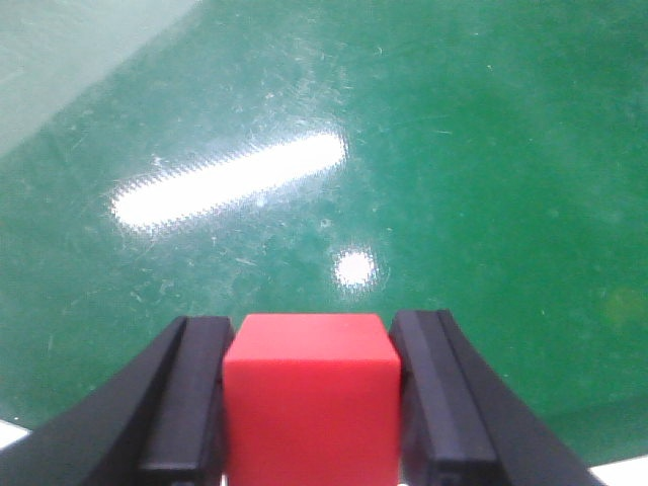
Query: Going by depth from the camera, is the plain red cube the nearer one relative to the point at column 444, row 267? (yes/no)
Write "none" for anything that's not in the picture.
Result: Yes
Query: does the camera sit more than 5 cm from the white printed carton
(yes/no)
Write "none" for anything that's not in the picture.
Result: none
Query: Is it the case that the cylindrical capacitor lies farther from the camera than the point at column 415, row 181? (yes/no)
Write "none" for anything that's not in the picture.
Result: none
